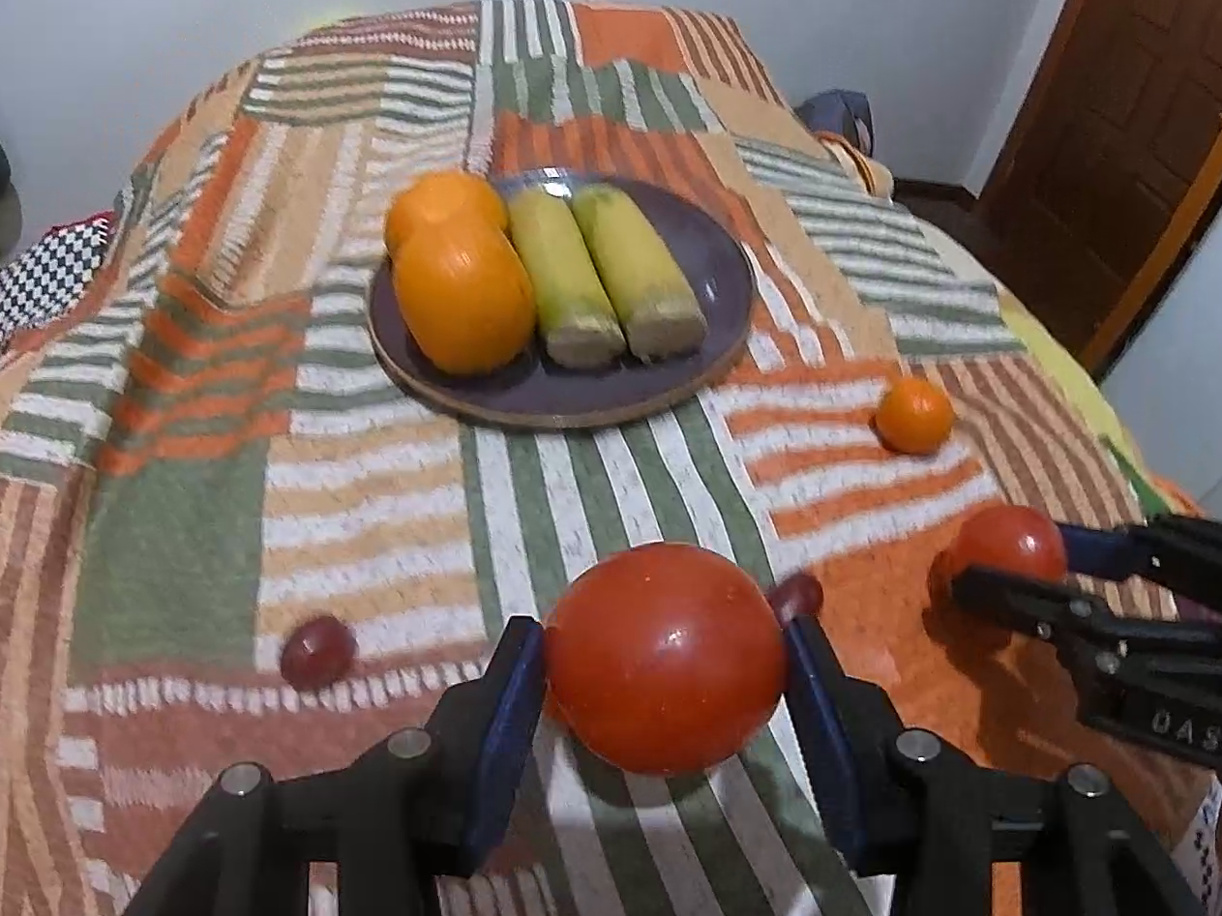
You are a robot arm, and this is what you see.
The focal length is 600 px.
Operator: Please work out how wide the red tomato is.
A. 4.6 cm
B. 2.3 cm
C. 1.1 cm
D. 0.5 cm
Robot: A.
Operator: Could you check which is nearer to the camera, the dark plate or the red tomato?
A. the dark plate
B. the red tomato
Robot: B.
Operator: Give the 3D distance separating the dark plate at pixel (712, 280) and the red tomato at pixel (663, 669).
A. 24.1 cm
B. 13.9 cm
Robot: A.
